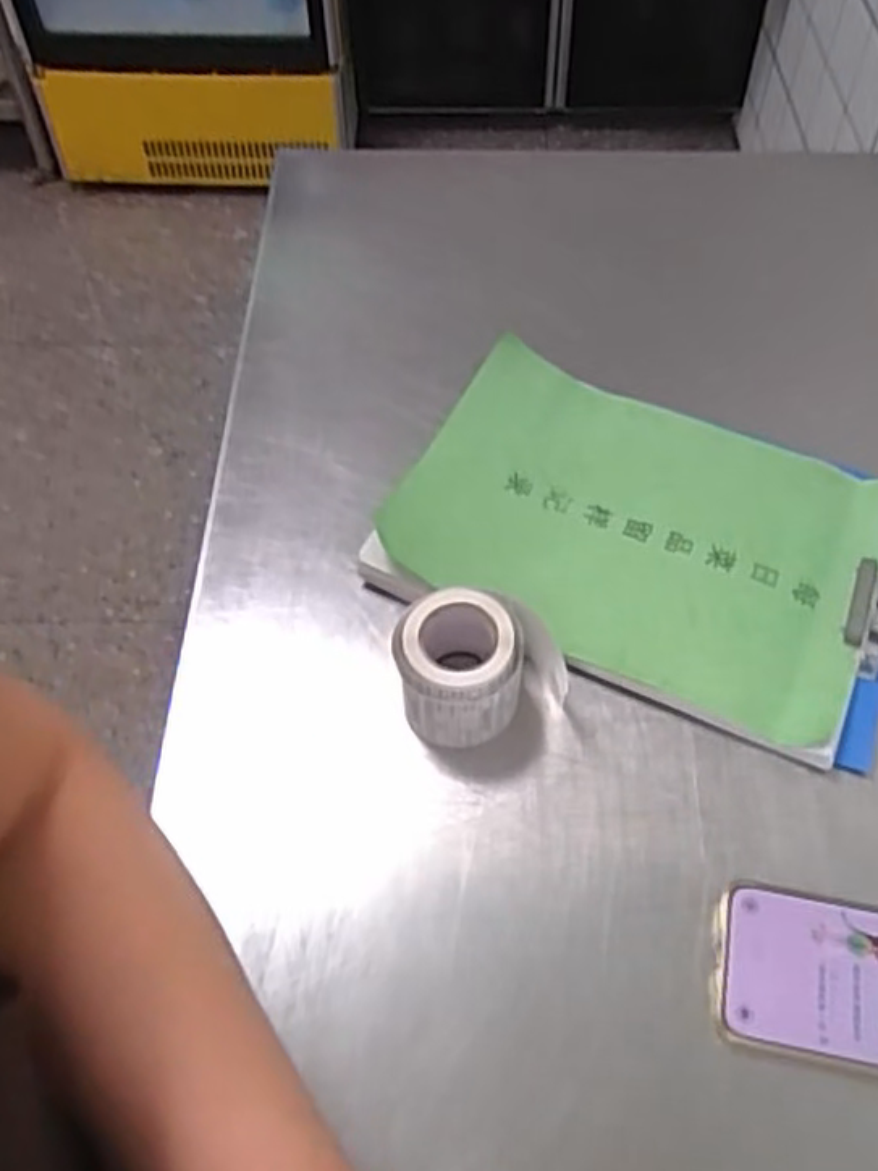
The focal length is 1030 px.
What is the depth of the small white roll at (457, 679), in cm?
55.4
